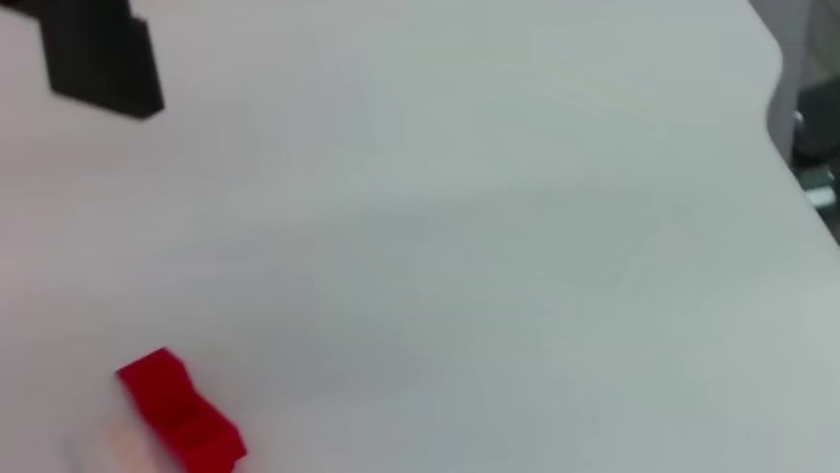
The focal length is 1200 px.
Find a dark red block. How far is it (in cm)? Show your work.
Location: (180, 410)
Opposite edges: (157, 436), (205, 398)
Size in pixels = sqrt((205 - 157)^2 + (436 - 398)^2) = 61 px
Physical size ≈ 1.6 cm
Distance = focal length * physical size / size in pixels = 1200 * 1.6 / 61 = 31.5 cm
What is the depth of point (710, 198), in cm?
39.5
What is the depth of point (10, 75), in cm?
48.3
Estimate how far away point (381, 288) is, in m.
0.374
